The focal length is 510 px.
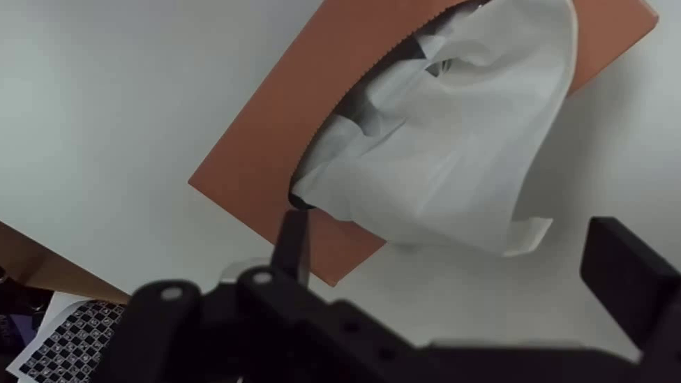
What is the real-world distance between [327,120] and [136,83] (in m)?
0.236

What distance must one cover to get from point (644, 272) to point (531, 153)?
45 millimetres

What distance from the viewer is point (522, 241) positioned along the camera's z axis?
18.9 centimetres

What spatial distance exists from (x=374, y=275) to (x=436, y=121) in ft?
1.011

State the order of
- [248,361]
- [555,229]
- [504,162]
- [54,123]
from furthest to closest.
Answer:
[54,123] → [555,229] → [504,162] → [248,361]

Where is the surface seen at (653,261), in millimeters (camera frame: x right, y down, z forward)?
(78, 17, 127)

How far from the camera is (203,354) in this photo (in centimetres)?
11.4

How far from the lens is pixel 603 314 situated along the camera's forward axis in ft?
1.533

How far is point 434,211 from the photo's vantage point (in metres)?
0.182

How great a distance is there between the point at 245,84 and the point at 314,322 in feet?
1.137

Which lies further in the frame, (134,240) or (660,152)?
(134,240)

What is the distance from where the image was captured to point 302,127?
274 mm

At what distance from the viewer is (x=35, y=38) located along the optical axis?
1.410 feet

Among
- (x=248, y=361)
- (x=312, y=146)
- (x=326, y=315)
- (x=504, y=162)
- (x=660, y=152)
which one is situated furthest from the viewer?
(x=660, y=152)

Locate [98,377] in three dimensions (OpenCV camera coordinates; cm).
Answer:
(-4.0, 3.1, 8.7)

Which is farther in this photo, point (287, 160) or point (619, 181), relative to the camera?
point (619, 181)

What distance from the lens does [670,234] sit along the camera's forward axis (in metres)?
0.407

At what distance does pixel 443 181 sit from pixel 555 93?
0.169 feet

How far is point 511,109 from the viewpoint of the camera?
0.556 ft

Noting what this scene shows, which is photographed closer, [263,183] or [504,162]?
[504,162]

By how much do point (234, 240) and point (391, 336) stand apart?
44.1 cm

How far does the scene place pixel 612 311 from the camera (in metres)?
0.140

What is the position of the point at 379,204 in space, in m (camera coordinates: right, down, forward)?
(0.017, 0.005, 0.225)
